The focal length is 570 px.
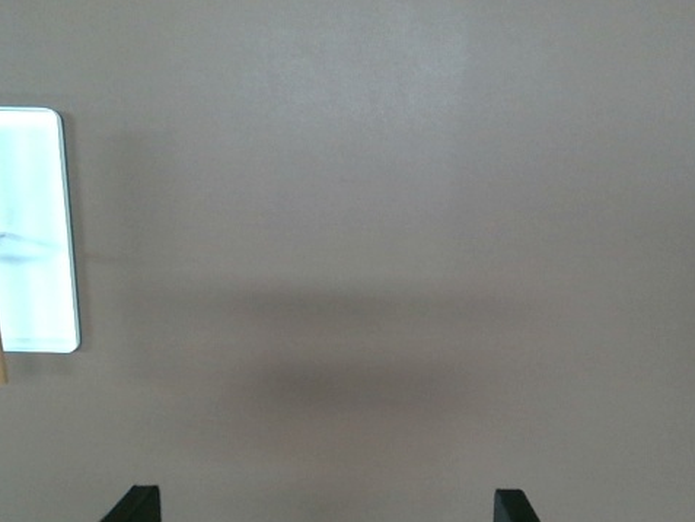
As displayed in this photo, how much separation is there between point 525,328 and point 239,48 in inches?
15.15

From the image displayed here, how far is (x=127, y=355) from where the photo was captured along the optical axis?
22.98 inches

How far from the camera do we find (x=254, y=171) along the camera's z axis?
548 mm

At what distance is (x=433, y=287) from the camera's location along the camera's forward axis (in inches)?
22.06

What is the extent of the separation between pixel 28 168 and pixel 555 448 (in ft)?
1.98

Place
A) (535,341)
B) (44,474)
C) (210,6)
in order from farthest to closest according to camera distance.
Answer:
1. (44,474)
2. (535,341)
3. (210,6)

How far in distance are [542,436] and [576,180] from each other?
10.53 inches

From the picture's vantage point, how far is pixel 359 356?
1.886ft

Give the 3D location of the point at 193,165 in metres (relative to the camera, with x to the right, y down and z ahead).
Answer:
(-0.147, -0.091, 0.549)

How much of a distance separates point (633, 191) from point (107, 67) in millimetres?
511

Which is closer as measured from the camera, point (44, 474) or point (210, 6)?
point (210, 6)

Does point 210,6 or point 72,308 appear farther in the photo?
point 72,308

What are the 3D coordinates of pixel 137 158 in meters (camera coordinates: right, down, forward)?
(-0.200, -0.098, 0.550)

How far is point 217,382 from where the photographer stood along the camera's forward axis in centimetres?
58.5

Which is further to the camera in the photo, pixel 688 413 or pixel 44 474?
pixel 44 474

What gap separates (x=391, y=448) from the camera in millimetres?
591

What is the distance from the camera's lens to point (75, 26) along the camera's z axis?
20.95 inches

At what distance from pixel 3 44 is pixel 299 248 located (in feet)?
1.08

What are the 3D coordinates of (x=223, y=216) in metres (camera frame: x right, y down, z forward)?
(-0.120, -0.043, 0.556)

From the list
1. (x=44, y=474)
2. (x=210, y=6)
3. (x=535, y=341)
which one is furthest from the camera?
(x=44, y=474)

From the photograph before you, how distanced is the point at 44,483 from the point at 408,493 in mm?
398

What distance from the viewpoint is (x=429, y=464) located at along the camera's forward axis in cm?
59.2

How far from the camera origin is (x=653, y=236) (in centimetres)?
54.3
